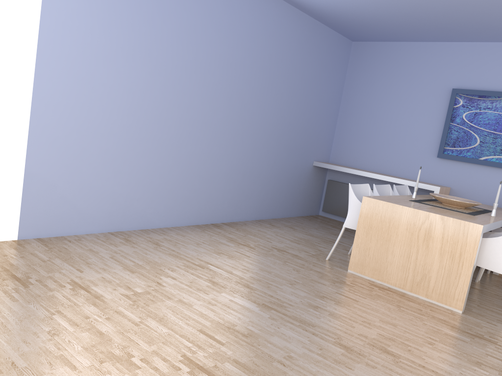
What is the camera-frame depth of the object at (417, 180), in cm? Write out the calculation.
Edges: (421, 167), (413, 198)
Real size parallel to the image plane ≈ 33.7 cm
Size in the image = √((421 - 413)² + (198 - 167)²) = 32 px
Focal length ≈ 430 px
Distance = focal length · real size / size in the image = 430 · 33.7 / 32 = 452.8 cm
